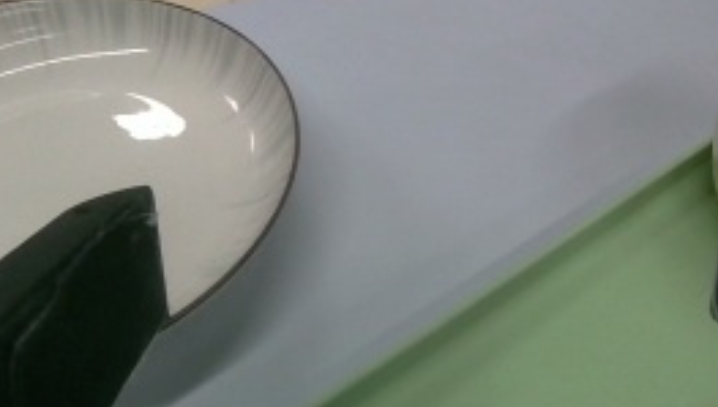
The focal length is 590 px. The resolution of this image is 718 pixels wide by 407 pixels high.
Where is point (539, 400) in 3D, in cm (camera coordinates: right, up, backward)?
(5.6, -6.0, -18.4)

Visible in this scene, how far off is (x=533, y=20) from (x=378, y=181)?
14.4 cm

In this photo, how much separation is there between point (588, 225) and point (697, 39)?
174 millimetres

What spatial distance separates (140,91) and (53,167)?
0.05 metres

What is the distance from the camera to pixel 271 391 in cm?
18.5

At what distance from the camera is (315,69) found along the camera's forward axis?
275 millimetres

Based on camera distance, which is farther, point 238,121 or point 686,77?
point 686,77

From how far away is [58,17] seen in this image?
0.25 metres

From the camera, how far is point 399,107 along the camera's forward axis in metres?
0.26

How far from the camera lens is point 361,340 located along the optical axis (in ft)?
0.65

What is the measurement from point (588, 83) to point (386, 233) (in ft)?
0.45

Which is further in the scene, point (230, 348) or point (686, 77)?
point (686, 77)

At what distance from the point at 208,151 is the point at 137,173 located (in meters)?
0.03

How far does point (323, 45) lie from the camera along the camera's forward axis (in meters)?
0.29

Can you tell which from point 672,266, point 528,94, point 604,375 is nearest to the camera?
point 604,375

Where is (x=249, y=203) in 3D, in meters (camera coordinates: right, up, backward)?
(-0.038, 0.000, -0.211)

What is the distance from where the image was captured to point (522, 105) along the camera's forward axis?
0.888ft

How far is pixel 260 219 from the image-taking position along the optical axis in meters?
0.19

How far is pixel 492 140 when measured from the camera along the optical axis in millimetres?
255

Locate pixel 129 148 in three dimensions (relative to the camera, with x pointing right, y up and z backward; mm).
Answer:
(-89, 22, -233)

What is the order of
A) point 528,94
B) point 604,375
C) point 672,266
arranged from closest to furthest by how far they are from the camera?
point 604,375
point 672,266
point 528,94

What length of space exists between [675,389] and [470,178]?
0.10 m

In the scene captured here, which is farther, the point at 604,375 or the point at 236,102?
the point at 236,102
